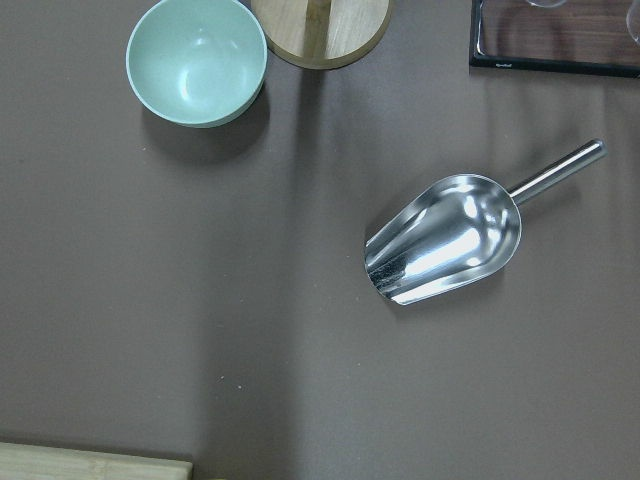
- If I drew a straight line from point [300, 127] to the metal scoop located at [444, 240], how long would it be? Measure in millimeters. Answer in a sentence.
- Point [300, 127] and the metal scoop located at [444, 240] are 187 mm apart.
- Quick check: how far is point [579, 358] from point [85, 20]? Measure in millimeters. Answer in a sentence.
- The direct distance between point [579, 358] and point [85, 20] works out to 621 mm.
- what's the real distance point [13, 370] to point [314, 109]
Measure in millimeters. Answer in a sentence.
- The straight-line distance between point [13, 370] and point [314, 109] is 401 mm.
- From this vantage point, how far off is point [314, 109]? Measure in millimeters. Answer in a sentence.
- Point [314, 109] lies at roughly 484 mm from the camera.
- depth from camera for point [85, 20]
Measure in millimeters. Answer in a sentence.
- The picture puts point [85, 20] at a depth of 506 mm.
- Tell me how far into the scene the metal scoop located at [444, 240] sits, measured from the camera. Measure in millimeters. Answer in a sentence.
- Looking through the camera, the metal scoop located at [444, 240] is about 437 mm away.
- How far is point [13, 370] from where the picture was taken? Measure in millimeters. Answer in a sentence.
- Seen from the camera, point [13, 370] lies at a depth of 458 mm.
